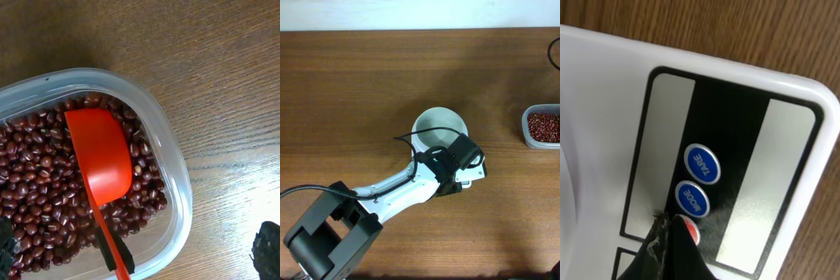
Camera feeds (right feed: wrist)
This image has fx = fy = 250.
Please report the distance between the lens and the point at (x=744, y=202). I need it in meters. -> Approximately 0.090 m.
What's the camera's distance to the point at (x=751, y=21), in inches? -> The camera is 3.6 in from the point at (x=751, y=21).
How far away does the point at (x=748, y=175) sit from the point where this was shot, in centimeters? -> Roughly 8.7 cm.
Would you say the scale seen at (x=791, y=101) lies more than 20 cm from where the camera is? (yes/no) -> no
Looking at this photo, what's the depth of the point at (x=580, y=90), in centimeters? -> About 8.8 cm.
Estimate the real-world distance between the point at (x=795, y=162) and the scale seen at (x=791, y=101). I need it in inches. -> approx 0.8 in
